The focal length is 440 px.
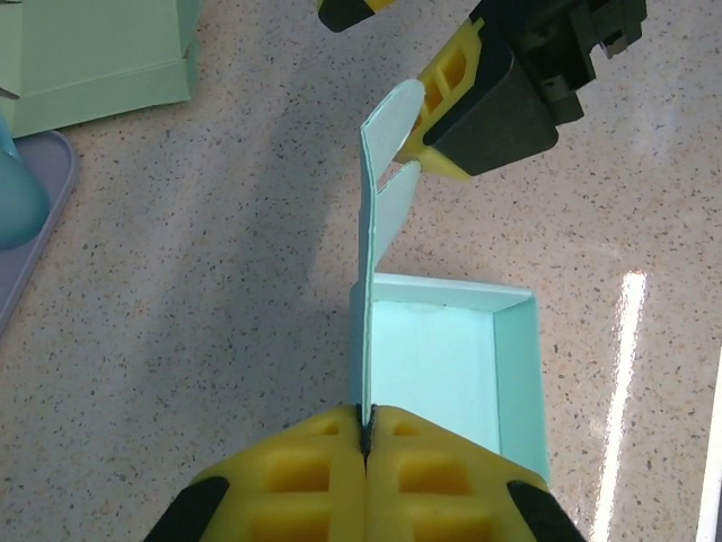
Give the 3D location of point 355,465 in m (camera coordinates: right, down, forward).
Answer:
(-0.001, 0.029, 0.066)

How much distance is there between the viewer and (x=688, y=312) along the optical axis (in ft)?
0.923

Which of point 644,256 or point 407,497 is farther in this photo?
point 644,256

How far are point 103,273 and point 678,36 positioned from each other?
464mm

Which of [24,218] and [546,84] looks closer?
[546,84]

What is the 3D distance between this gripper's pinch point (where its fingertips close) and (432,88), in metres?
0.109

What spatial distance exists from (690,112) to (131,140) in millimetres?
422

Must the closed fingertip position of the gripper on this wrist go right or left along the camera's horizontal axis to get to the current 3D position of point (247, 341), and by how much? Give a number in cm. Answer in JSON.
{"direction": "left", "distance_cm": 8.0}

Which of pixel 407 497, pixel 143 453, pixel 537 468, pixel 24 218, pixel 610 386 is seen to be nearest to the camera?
pixel 407 497

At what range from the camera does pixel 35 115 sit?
34.6 cm

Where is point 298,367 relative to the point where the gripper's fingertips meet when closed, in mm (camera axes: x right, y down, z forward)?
(-44, 32, 206)

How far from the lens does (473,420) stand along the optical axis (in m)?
0.263

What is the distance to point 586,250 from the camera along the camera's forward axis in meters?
0.297

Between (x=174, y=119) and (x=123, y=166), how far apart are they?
5.5cm

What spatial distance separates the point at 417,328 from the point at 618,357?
13.2cm

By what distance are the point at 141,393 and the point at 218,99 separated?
0.758 feet

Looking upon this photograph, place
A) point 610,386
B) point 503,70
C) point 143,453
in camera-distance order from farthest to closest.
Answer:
point 143,453 > point 610,386 > point 503,70

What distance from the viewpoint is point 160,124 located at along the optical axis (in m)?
0.351

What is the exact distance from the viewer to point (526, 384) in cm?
25.4

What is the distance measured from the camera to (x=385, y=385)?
261 mm

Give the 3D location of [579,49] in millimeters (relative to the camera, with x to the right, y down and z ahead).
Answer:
(65, -66, 129)

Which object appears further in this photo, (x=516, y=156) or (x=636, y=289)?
(x=636, y=289)

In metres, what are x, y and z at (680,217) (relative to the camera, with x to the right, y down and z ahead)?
(0.217, -0.036, 0.295)

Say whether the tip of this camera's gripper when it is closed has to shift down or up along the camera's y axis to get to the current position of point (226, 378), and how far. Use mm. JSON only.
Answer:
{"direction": "down", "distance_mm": 41}

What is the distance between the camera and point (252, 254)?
320mm

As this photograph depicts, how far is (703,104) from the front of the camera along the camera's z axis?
31.0cm

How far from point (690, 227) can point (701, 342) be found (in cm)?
7.7
